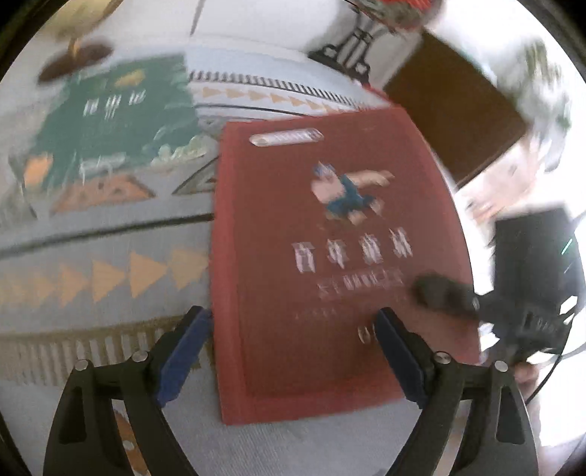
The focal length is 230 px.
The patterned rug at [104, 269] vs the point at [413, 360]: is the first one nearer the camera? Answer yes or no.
No.
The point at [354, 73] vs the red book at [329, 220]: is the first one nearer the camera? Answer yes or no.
No.
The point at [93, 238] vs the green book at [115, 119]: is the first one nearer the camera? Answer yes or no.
Yes.
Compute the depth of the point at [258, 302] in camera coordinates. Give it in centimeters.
Looks like 12.2 centimeters.
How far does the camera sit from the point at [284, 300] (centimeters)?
Roughly 12.3 centimeters from the viewpoint.
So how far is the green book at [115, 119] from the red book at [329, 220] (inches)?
Around 8.1 inches.
